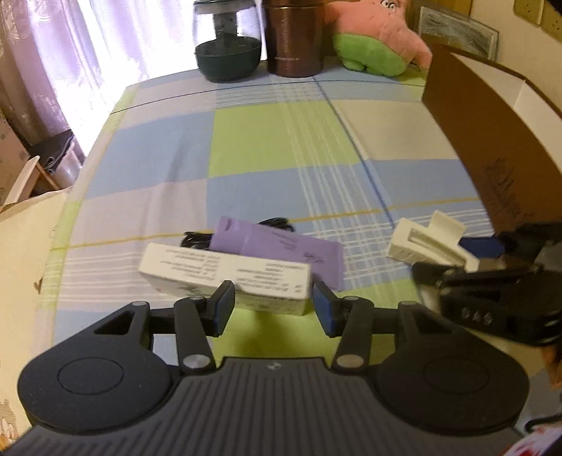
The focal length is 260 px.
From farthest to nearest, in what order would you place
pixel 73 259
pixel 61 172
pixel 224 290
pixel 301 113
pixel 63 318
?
pixel 61 172 > pixel 301 113 > pixel 73 259 > pixel 63 318 > pixel 224 290

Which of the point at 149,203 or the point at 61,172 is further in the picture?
the point at 61,172

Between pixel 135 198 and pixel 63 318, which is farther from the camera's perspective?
pixel 135 198

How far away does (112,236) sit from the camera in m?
0.242

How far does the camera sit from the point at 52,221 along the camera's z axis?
0.604 m

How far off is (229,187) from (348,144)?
15.7cm

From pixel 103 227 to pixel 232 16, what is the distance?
15.20 inches

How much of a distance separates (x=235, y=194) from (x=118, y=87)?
55.67 inches

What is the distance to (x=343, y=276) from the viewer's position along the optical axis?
21.2cm

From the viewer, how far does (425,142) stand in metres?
0.310

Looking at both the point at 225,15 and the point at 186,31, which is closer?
the point at 225,15

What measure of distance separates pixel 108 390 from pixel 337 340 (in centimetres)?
17.2

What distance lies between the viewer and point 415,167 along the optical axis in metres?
0.284

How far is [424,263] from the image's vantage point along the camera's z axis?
18.4 centimetres

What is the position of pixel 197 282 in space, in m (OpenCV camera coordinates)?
(-0.052, 0.040, 0.170)

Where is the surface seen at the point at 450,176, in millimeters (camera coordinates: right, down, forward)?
(222, -59, 273)

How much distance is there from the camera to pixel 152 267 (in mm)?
179

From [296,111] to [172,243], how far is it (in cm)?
25.3

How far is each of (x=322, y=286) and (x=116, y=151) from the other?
349 mm

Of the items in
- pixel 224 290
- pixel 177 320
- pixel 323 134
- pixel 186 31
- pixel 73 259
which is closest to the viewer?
pixel 177 320

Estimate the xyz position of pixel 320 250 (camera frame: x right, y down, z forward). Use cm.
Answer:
(3.9, 2.2, 21.3)

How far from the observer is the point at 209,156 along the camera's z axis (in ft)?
0.996

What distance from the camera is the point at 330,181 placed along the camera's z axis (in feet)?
0.901
